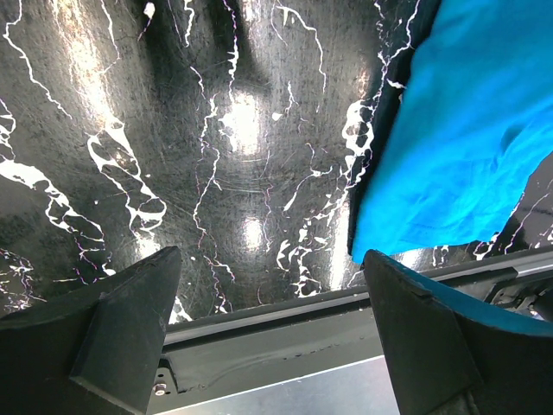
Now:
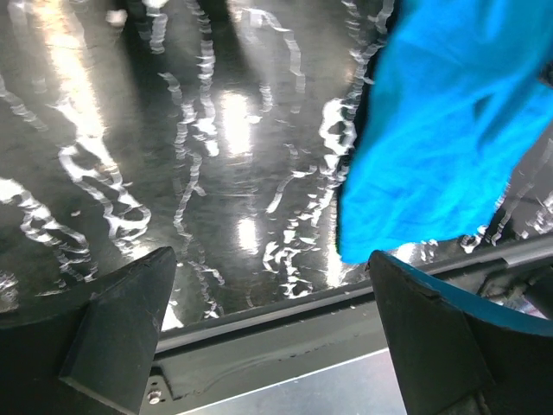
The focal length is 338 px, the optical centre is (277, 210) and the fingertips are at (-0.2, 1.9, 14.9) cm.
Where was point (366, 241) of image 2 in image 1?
[382, 244]
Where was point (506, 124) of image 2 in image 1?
[527, 132]
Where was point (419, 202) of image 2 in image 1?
[434, 206]
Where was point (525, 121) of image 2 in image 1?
[545, 129]
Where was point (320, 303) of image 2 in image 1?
[329, 303]
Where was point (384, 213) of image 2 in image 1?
[401, 218]
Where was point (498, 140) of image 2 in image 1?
[518, 147]
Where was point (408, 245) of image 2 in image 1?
[420, 250]
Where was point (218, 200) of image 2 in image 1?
[234, 195]
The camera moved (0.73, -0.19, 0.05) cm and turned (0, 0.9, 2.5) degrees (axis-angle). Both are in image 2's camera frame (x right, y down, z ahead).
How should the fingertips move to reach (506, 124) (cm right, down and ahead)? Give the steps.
Match in image 1: (527, 132)
Lens distortion: small
With the camera's turn undone = (527, 132) rotated by (0, -0.9, -2.5) degrees = (515, 122)
Disparity in x = 515 - 506 = 9 px, too small to triangulate
Depth by eye ≈ 27.2 cm
Right of the camera ≈ 18.7 cm
Down from the camera ≈ -7.0 cm
From the fingertips = (right, down, depth) - fingertips = (18.7, -7.0, 27.2) - (-0.2, 1.9, 14.9) = (18.9, -8.9, 12.3) cm
Would the fingertips close on that exact spot? no
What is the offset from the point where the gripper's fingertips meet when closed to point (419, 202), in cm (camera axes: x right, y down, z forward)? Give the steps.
Match in image 1: (434, 206)
Lens distortion: small
With the camera's turn undone = (434, 206) rotated by (0, -0.9, -2.5) degrees = (427, 199)
Disparity in x = 427 - 419 = 8 px, too small to triangulate
Depth by eye ≈ 29.5 cm
Right of the camera = (x - centre x) × depth / focal length = (419 - 277) × 29.5 / 338 = 12.4 cm
Down from the camera = (y - centre y) × depth / focal length = (202 - 210) × 29.5 / 338 = -0.7 cm
From the fingertips = (right, down, depth) - fingertips = (12.4, -0.7, 29.5) - (-0.2, 1.9, 14.9) = (12.6, -2.6, 14.6) cm
Would the fingertips close on that exact spot? no
